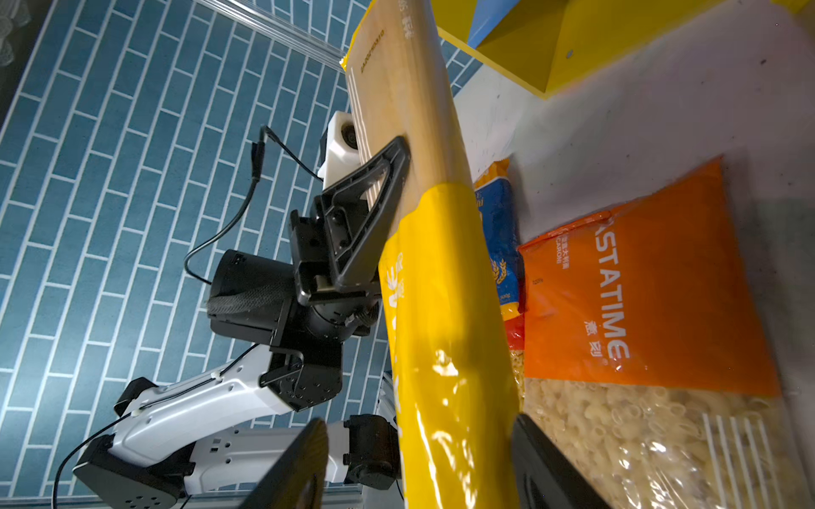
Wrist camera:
<question>left or right of the gripper, the orange macaroni bag at 655,401? Tell me briefly.</question>
<answer>Looks like right.</answer>
<question>how far in front of the tool tip is the orange macaroni bag at 655,401, along the approach
Tell me briefly.</question>
<answer>About 2.7in, forward only.</answer>
